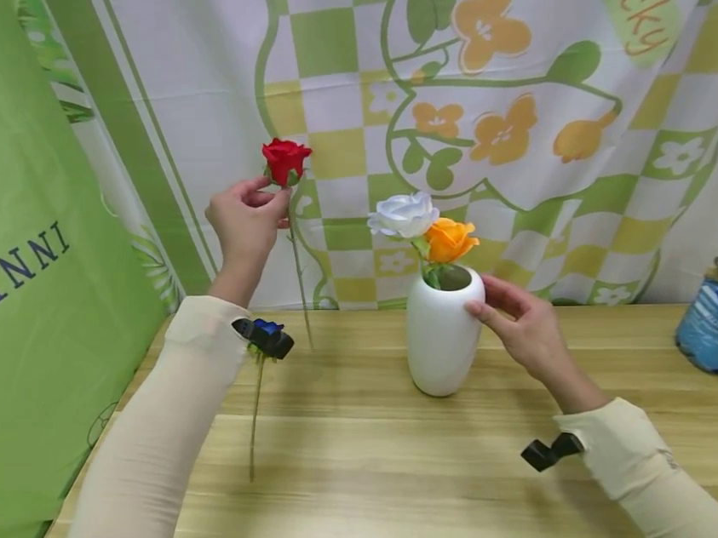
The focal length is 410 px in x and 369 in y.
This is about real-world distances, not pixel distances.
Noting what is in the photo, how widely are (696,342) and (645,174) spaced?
284 mm

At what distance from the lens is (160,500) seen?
314 mm

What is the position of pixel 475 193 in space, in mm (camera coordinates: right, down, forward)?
(166, -120, 611)

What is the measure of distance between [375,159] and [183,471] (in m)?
0.456

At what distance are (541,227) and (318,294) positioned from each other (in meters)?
0.396

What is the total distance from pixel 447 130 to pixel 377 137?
0.283 feet

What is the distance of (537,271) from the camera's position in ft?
2.192

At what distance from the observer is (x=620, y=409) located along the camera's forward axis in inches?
16.05

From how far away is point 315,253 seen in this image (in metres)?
0.682

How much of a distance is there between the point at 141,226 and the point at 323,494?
55.2 cm

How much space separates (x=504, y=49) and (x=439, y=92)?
0.079 meters

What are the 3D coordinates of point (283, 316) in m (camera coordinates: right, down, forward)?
(-0.151, 0.105, 0.803)

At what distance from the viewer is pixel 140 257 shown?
71.2cm

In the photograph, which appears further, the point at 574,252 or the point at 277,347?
the point at 574,252

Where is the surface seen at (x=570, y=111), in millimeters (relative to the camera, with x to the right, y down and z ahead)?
(244, -203, 505)

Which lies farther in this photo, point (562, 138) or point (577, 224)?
point (577, 224)

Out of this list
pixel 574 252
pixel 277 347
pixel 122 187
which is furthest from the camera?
pixel 574 252

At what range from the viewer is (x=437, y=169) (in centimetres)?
55.8

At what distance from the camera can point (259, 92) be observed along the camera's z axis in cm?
50.0

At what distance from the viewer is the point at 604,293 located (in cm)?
74.2

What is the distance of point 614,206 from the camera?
660 mm

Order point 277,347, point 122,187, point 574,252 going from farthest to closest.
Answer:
1. point 574,252
2. point 122,187
3. point 277,347
